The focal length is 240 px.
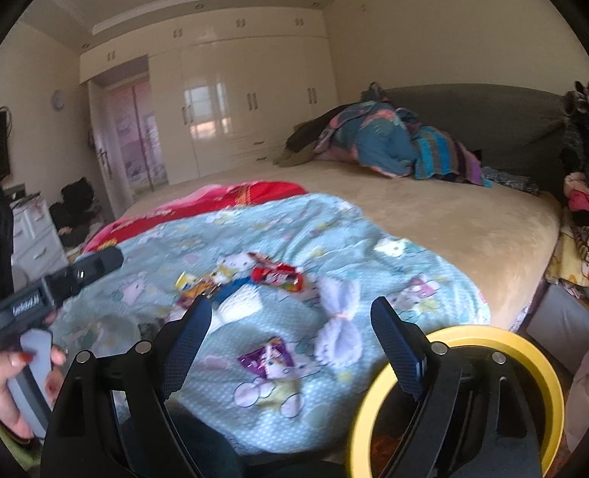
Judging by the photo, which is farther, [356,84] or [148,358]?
[356,84]

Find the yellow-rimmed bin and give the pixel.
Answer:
(522, 354)

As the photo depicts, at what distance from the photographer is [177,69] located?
1975 mm

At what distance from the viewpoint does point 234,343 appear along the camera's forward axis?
289 mm

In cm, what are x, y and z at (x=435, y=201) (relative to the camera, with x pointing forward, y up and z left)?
(71.3, 13.3, -49.6)

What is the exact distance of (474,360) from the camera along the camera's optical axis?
19.8 cm

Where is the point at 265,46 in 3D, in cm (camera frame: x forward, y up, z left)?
(220.3, 244.2, 36.3)

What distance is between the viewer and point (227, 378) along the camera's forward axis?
236 millimetres

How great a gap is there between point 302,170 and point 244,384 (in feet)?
4.394

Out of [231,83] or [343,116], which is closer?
[343,116]

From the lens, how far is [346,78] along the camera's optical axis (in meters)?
2.478

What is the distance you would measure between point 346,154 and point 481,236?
3.669 ft

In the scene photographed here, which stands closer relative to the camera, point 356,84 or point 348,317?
point 348,317

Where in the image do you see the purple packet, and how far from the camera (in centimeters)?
(268, 360), 25.9 centimeters

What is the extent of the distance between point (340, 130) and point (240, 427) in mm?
1503

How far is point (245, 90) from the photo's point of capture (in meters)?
2.400

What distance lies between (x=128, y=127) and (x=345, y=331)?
3.859 metres

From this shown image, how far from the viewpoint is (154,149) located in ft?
9.503

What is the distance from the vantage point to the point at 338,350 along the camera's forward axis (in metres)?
0.226
